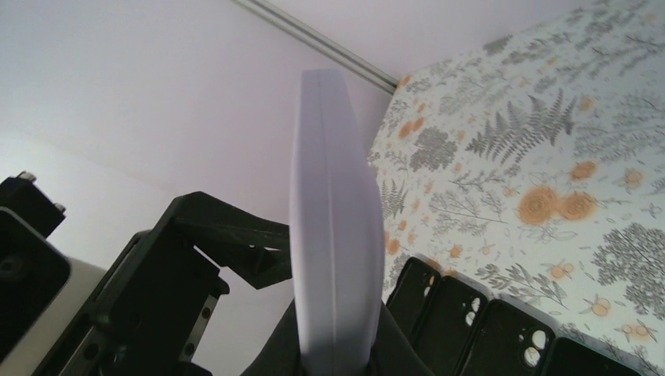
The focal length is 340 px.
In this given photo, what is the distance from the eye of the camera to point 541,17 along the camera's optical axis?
0.463 meters

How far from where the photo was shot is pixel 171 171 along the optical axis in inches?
28.29

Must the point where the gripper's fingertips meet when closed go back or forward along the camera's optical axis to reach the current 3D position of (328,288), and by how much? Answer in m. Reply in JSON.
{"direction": "back", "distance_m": 0.037}

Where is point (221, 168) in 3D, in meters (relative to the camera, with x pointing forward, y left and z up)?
(0.753, 0.251, 0.051)

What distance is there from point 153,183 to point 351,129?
0.746 metres

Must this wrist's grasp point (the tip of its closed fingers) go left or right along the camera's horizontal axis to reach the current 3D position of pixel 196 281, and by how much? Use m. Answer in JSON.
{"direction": "left", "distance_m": 0.074}

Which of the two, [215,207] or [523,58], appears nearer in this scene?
[215,207]

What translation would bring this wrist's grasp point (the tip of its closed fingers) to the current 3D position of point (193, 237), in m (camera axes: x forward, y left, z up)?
(0.075, 0.073, 0.010)

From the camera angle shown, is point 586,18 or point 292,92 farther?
point 292,92

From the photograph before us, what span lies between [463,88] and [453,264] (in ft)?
1.019

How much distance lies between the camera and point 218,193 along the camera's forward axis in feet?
2.480

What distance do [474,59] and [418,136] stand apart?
0.161 m

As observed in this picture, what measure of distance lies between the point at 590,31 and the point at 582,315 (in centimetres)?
32.6

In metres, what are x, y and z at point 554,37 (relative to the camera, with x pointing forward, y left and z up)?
(0.438, -0.289, 0.201)

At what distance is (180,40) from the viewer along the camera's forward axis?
0.696 meters

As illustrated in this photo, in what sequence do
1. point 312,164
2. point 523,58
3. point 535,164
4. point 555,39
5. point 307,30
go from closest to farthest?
point 312,164 < point 535,164 < point 555,39 < point 523,58 < point 307,30

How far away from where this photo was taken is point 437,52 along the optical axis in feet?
2.137

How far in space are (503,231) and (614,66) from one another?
0.208 meters

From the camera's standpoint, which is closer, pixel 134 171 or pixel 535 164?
pixel 535 164

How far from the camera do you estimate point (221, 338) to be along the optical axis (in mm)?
803

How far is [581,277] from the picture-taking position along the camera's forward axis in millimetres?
303

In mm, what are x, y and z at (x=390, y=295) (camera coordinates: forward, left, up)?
(513, -87, -160)

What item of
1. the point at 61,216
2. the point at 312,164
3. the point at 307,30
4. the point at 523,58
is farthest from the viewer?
the point at 307,30

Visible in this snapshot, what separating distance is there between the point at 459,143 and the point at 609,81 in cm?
20.5

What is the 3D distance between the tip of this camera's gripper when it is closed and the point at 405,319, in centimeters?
42.1

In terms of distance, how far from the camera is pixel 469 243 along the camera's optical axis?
43.5cm

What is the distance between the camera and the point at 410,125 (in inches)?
27.03
